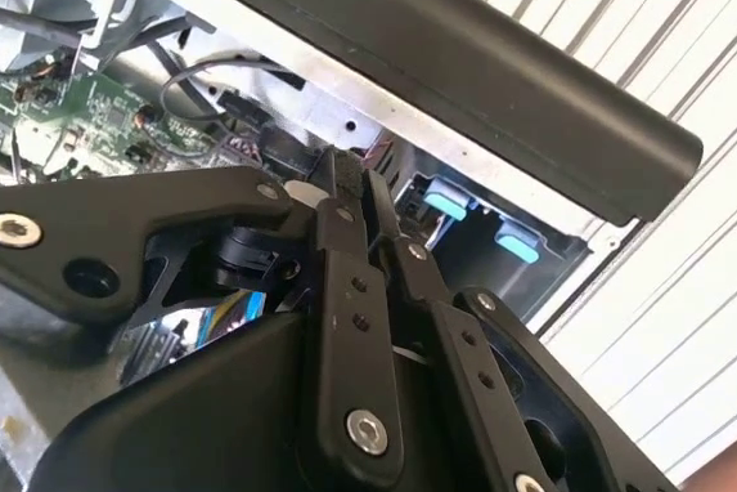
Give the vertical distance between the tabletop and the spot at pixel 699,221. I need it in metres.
~0.000 m

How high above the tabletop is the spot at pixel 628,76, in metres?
~0.000 m

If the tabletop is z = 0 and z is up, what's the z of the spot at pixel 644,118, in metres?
~0.167 m

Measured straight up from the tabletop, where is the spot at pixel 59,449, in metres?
~0.303 m

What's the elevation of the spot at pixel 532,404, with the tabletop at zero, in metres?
~0.257 m

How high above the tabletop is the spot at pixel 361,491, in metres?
~0.297 m

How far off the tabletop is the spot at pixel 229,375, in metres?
~0.285 m

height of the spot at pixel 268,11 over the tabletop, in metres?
~0.171 m

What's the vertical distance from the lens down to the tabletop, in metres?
~0.340 m

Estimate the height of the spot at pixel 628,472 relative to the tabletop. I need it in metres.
~0.275 m

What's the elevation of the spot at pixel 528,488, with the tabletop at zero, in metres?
~0.290 m

